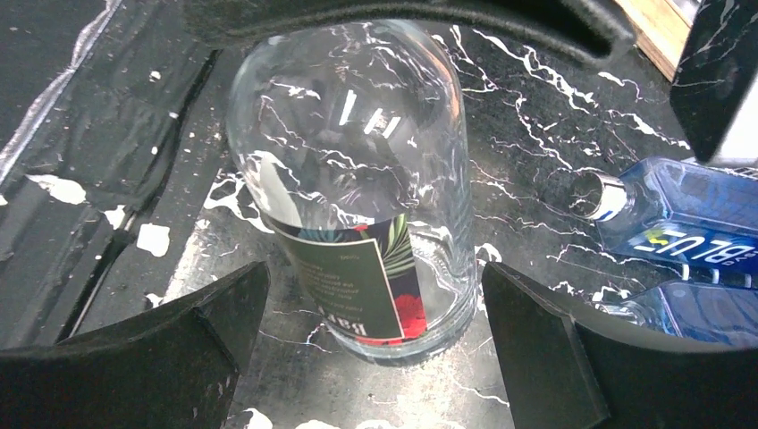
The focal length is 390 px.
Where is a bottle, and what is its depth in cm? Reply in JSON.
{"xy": [672, 214], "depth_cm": 26.0}
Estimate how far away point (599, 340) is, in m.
0.072
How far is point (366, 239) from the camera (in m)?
0.137
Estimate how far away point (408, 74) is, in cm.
13.2
